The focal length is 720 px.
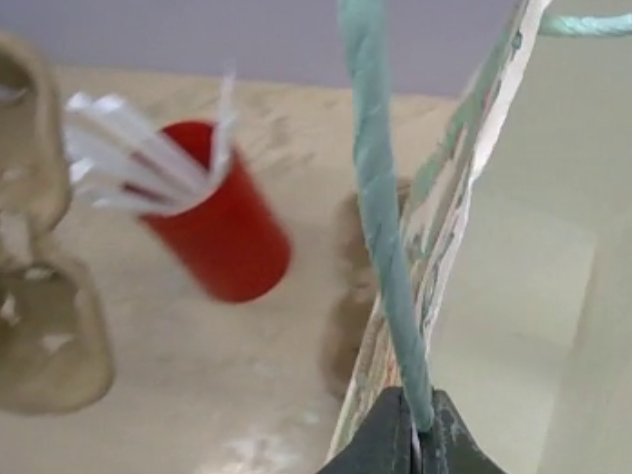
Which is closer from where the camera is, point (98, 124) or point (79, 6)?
point (98, 124)

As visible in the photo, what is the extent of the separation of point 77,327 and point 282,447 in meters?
0.27

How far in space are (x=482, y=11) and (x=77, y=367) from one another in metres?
0.50

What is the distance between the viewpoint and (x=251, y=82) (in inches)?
36.00

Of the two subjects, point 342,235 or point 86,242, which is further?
point 86,242

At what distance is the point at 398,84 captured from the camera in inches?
32.78

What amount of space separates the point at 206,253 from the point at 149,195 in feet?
0.23

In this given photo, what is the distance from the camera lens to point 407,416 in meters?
0.12

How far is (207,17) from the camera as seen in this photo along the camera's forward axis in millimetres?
862

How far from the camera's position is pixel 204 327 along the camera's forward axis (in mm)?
736

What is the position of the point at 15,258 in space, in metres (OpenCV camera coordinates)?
(-0.161, 0.013, 0.414)

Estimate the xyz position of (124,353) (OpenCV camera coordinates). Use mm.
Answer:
(-191, 119, 747)

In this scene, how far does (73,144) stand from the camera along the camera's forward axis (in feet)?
2.02

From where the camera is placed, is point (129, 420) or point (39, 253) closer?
point (39, 253)

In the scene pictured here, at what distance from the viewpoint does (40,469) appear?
0.70 m

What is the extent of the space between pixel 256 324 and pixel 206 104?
0.32 m

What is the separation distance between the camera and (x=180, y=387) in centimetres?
70.6
